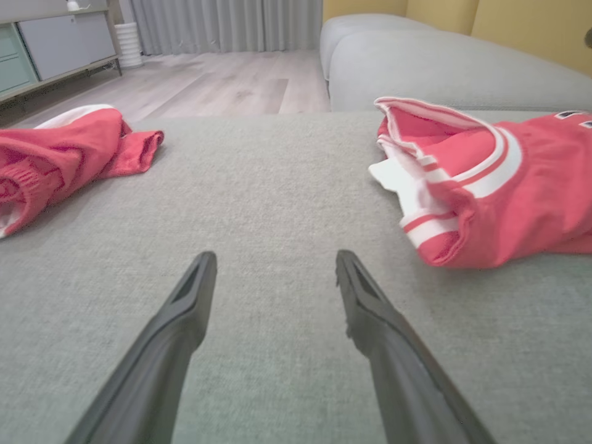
Along the camera's viewing axis, the point at (269, 406) is 125 mm out.
In this photo, of the point at (23, 26) and the point at (525, 105), the one closer to the camera is the point at (525, 105).
The camera is separated from the point at (334, 193) by 233 mm.
The z-distance from the camera to the point at (94, 47) is 2156 mm.
The vector from the point at (269, 406) to the point at (94, 47) has a length of 2874 mm.
